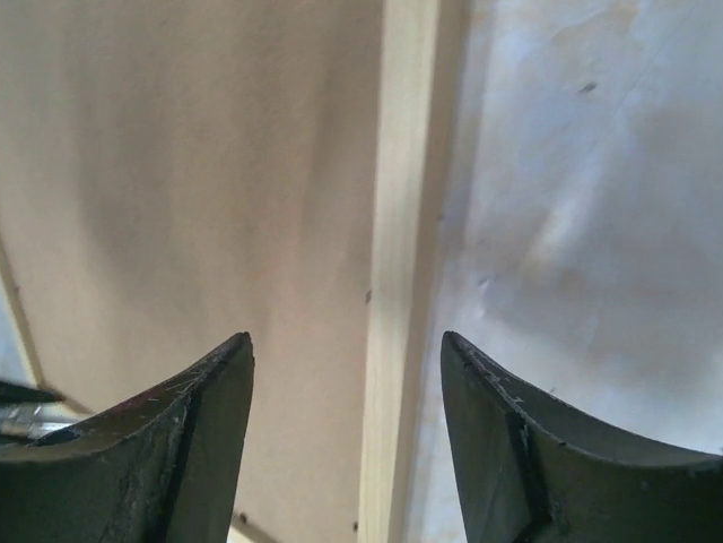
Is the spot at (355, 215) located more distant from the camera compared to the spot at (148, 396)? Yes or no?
Yes.
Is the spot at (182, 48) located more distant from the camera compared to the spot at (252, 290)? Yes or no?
No.
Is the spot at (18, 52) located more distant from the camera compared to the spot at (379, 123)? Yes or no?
Yes.
